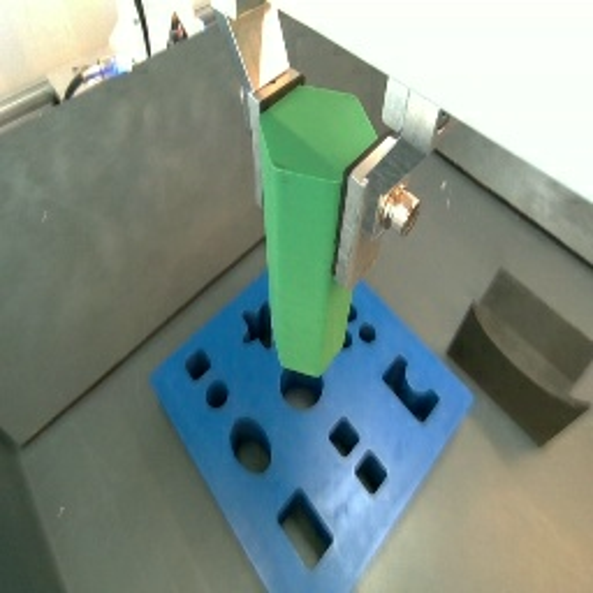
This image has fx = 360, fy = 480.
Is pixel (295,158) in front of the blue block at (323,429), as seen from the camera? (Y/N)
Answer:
Y
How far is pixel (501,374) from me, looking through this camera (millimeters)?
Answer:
376 mm
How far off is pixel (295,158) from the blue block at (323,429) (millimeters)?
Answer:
248 mm
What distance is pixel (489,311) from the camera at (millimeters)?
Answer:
450 mm
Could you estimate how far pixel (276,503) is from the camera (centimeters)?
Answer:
30.2 cm
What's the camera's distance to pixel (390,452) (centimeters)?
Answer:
32.3 cm
